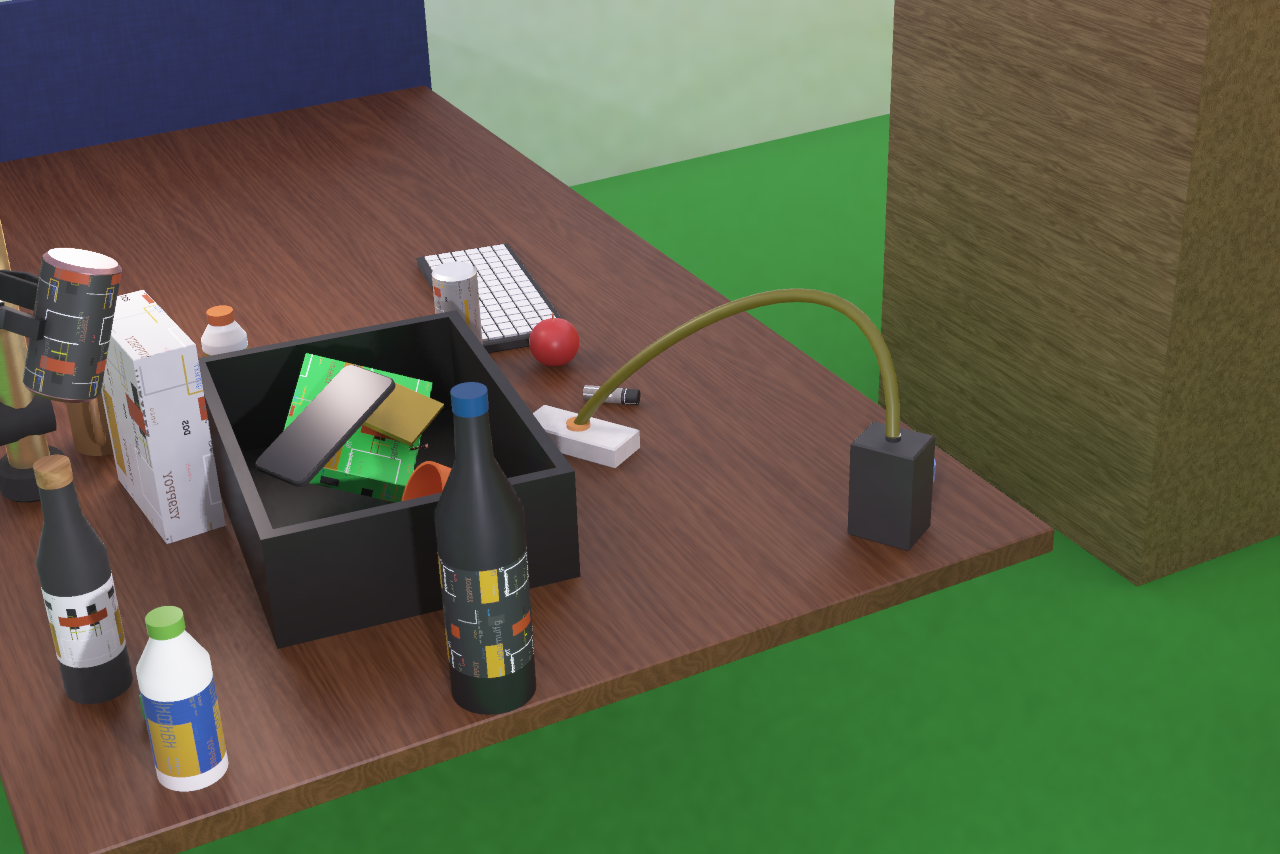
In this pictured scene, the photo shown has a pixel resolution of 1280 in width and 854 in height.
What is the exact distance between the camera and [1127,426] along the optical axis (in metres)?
2.860

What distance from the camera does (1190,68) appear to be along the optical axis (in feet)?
8.330

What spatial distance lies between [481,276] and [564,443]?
1.580ft

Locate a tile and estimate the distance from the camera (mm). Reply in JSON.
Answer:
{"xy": [404, 415], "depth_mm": 1850}

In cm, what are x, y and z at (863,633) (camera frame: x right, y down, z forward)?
(35.9, 33.1, 285.2)

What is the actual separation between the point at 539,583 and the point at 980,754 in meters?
1.083

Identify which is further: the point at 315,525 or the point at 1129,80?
the point at 1129,80

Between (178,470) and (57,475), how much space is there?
0.299m

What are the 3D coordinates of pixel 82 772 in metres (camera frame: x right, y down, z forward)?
(-0.472, 0.293, 1.506)

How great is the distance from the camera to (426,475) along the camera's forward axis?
1753 mm

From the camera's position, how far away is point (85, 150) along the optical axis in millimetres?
2891

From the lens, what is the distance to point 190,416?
5.833 ft

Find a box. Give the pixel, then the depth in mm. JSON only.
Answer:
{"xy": [160, 420], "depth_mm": 1762}

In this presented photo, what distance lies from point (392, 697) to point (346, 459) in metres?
0.318

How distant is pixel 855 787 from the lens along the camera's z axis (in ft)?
8.282

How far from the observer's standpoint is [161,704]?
143.8cm

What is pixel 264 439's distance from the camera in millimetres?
1987

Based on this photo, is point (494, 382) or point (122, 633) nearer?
point (122, 633)

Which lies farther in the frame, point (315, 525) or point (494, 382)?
point (494, 382)
